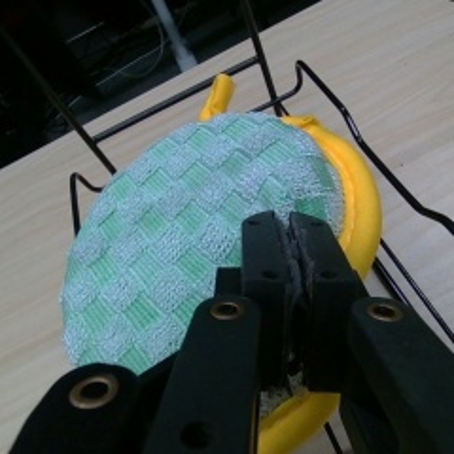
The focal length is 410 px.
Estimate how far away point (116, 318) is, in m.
0.115
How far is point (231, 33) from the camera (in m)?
1.581
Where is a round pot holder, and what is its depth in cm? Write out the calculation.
Position in the image: (241, 165)
Opposite edges: (66, 274), (352, 149)
Size in the image = sqrt((352 - 66)^2 + (274 - 149)^2) = 312 px
Physical size: about 10.9 cm
Depth = focal length * physical size / size in the image = 410 * 10.9 / 312 = 14.3 cm
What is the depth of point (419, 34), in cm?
29.0
